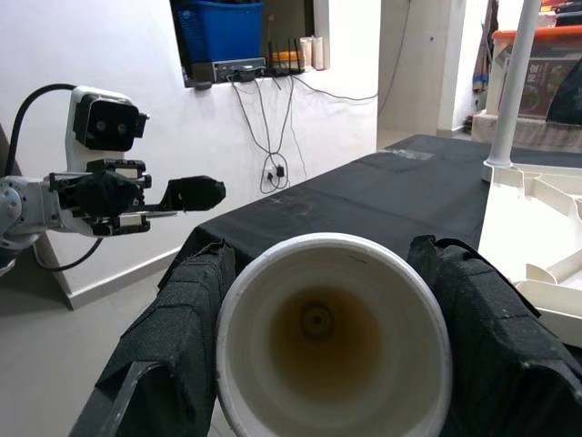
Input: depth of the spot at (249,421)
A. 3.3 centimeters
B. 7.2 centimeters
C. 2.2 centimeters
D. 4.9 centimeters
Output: B
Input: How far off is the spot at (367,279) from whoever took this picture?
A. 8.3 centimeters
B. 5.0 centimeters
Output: A
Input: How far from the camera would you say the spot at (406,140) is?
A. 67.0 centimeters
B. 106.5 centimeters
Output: B
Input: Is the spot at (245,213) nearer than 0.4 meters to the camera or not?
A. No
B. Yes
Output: A
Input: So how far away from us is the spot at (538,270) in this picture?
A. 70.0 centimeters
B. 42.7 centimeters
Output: B
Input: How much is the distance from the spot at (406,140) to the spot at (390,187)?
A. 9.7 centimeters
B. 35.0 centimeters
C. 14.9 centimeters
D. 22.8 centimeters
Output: B
